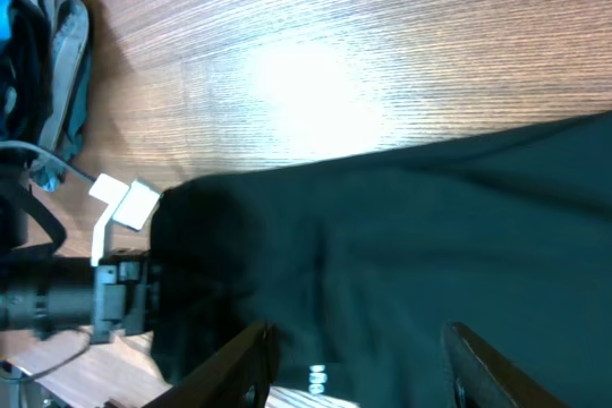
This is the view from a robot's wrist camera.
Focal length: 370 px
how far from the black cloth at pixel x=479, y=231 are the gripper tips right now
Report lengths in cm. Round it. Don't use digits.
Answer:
Sixteen centimetres.
